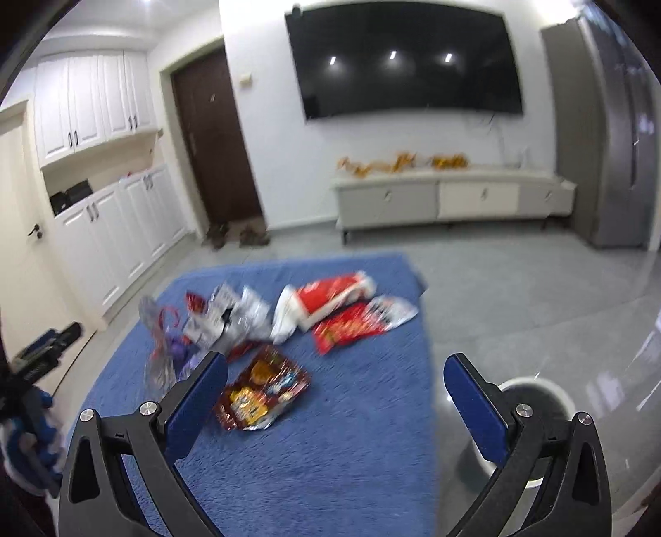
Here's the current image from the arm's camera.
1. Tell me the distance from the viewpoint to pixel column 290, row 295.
42.3 cm
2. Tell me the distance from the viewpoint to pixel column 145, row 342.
42.2 cm
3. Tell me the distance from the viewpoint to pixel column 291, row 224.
195.3 cm
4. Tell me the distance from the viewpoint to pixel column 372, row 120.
143.2 cm
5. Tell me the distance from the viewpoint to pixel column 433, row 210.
146.2 cm
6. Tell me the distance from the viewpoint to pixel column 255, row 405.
28.0 cm
